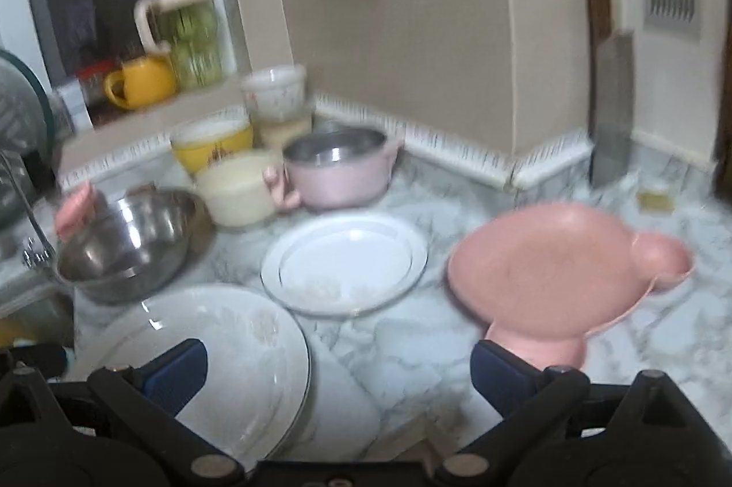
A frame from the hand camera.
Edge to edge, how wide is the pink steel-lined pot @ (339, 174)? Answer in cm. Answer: 14.8
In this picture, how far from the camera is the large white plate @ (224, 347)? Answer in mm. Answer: 330
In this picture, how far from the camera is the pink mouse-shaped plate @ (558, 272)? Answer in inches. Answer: 13.8
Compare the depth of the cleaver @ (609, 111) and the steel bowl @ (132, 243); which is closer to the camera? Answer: cleaver
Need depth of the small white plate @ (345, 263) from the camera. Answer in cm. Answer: 41.8
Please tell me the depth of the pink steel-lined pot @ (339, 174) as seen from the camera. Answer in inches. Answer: 17.7
